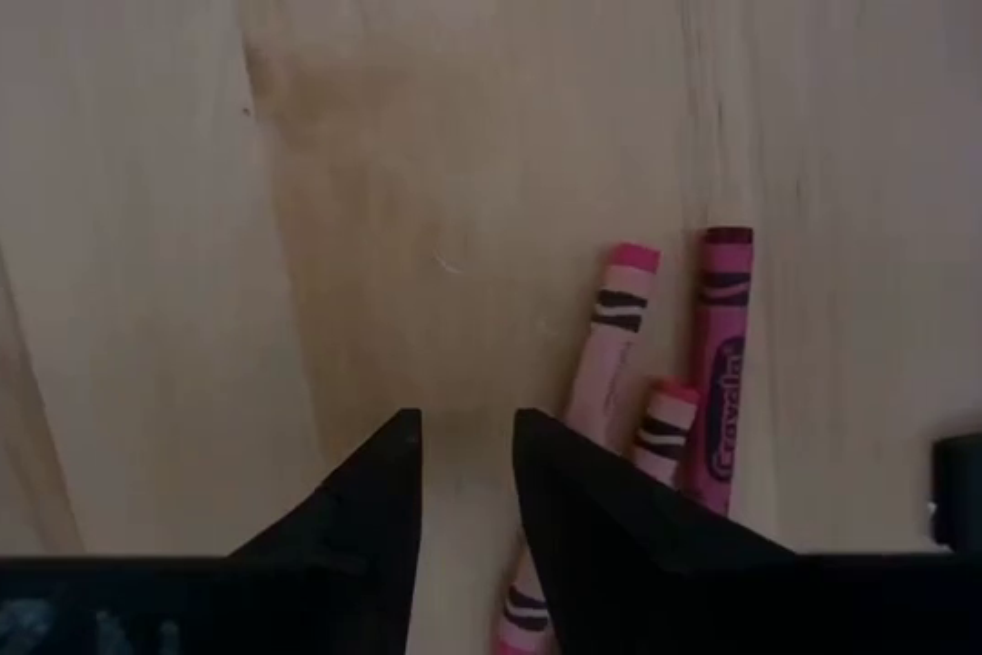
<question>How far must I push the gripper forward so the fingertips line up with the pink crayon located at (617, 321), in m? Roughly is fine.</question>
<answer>0.01 metres ahead.</answer>
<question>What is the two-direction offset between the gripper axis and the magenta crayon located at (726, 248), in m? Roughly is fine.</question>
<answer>The gripper should go 0.05 metres right and 0.03 metres up.</answer>
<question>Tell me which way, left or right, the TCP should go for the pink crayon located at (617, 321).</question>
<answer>right</answer>
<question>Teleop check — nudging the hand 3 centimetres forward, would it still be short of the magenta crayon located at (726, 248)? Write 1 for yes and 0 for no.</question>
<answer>0</answer>
